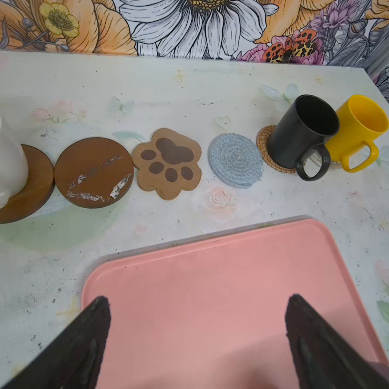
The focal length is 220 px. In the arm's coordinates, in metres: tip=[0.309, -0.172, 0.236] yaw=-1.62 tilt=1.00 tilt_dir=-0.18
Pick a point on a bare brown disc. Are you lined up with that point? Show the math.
Bare brown disc: pixel (94, 172)
Spot straight below the gripper: (160, 316)
Offset right in the image ≈ -0.113 m
Offset up in the image ≈ 0.175 m
Image right, in the arm's axes = (cos(yaw), sin(yaw)) = (cos(-1.62), sin(-1.62)) = (-0.049, -0.999)
Image up, in the arm's axes = (-sin(yaw), cos(yaw)) = (0.999, -0.049)
Move = offset right · image right + offset up · image up = -0.113 · (-0.049, -0.999) + 0.175 · (0.999, -0.049) = (0.180, 0.104) m
New position = tip + move = (0.309, -0.172) + (0.180, 0.104) = (0.489, -0.068) m
Distance to move = √(0.180² + 0.104²) = 0.208 m
Lined up (within 0.02 m)? 0.208 ≥ 0.02, so no
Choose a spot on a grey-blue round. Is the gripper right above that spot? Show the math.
Grey-blue round: pixel (235, 161)
Spot straight below the gripper: (160, 316)
Offset right in the image ≈ 0.115 m
Offset up in the image ≈ 0.230 m
Image right, in the arm's axes = (cos(yaw), sin(yaw)) = (cos(-1.62), sin(-1.62)) = (-0.049, -0.999)
Image up, in the arm's axes = (-sin(yaw), cos(yaw)) = (0.999, -0.049)
Move = offset right · image right + offset up · image up = 0.115 · (-0.049, -0.999) + 0.230 · (0.999, -0.049) = (0.224, -0.126) m
New position = tip + move = (0.309, -0.172) + (0.224, -0.126) = (0.533, -0.298) m
Distance to move = √(0.224² + (-0.126)²) = 0.257 m
Lined up (within 0.02 m)? 0.257 ≥ 0.02, so no
